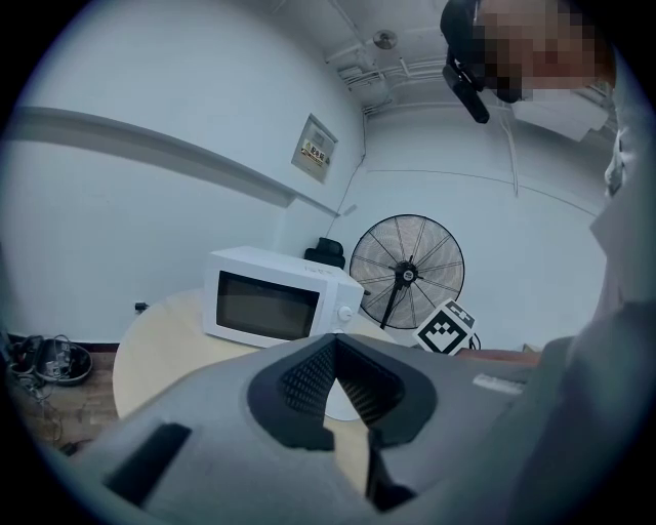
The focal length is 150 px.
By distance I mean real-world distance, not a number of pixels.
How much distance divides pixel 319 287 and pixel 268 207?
1143 millimetres

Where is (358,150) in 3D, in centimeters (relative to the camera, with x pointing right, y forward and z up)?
(36.4, 174.3, 143.3)

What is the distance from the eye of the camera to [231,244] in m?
1.110

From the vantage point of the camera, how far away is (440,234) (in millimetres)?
857

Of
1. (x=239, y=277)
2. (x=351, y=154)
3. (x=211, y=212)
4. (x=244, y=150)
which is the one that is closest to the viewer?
(x=239, y=277)

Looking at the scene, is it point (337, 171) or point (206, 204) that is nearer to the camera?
point (206, 204)

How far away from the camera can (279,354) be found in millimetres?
78

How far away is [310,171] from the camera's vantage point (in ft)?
4.421

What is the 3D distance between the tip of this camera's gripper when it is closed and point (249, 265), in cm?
33.3

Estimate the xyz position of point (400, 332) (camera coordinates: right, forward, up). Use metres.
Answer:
(0.684, 1.358, -0.704)

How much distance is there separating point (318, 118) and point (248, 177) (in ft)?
2.967

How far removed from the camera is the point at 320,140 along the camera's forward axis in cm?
133.5

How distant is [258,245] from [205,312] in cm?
101.8

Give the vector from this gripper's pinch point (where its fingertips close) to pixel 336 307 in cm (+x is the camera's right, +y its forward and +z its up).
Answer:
(1.0, 31.0, -7.6)

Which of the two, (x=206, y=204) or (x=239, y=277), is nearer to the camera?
(x=239, y=277)

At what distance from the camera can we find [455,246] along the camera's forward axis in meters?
0.795

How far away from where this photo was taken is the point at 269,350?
82mm

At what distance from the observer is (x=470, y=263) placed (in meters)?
1.080

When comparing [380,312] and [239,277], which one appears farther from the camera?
[380,312]

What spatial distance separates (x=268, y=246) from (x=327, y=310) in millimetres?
1148

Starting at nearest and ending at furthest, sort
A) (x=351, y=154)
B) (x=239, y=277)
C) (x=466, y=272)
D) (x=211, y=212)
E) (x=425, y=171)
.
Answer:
(x=239, y=277)
(x=211, y=212)
(x=466, y=272)
(x=425, y=171)
(x=351, y=154)

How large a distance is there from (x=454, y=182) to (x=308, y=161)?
143.5 centimetres

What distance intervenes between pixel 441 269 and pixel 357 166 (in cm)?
162.1

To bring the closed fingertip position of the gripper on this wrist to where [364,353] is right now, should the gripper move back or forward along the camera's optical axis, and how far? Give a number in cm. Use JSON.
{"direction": "back", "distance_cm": 3.0}

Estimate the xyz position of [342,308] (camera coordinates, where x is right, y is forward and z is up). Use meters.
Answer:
(0.035, 0.419, -0.132)

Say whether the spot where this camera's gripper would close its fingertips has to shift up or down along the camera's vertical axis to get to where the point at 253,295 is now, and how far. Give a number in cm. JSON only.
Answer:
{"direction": "down", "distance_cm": 4.0}

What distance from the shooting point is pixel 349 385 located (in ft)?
0.293
